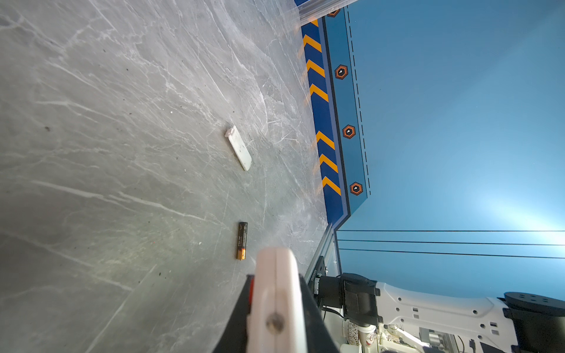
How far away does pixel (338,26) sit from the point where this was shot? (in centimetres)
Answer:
Maybe 67.9 centimetres.
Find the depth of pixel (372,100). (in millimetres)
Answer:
It's roughly 670 millimetres from the lens.
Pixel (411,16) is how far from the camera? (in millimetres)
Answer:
I'd say 596 millimetres.
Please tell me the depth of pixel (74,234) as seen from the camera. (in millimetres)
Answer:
It's about 118 millimetres away.
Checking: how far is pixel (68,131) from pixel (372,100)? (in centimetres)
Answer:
74.3 centimetres or so.
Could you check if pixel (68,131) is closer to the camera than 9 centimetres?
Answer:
no
